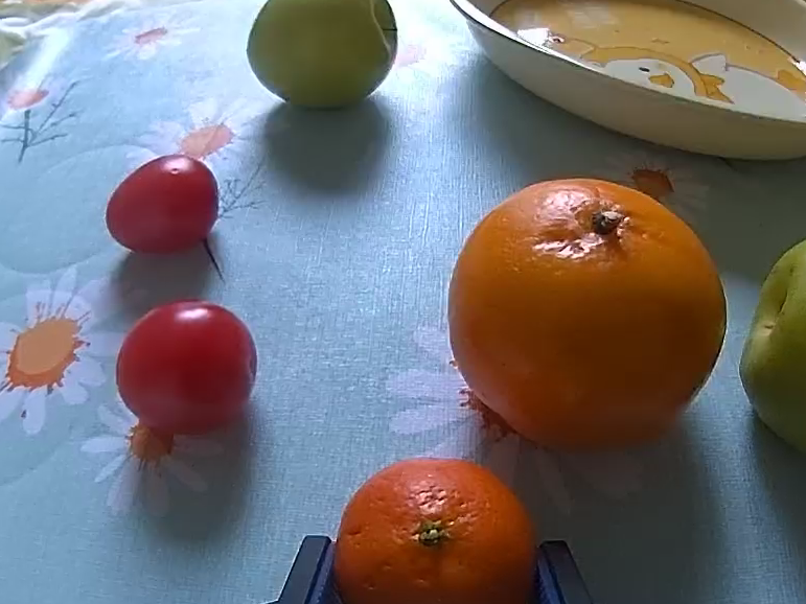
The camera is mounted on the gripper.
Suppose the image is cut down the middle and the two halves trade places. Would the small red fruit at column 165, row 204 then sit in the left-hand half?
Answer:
no
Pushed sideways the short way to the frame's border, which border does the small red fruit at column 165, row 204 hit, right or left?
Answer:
left
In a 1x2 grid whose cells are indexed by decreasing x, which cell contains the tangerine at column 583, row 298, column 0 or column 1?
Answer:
column 0
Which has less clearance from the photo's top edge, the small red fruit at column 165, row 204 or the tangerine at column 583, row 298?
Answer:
the small red fruit
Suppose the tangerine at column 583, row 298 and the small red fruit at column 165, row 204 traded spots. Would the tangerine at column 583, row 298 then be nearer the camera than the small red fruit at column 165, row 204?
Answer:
no
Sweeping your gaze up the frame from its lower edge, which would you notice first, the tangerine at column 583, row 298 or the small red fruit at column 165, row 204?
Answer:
the tangerine
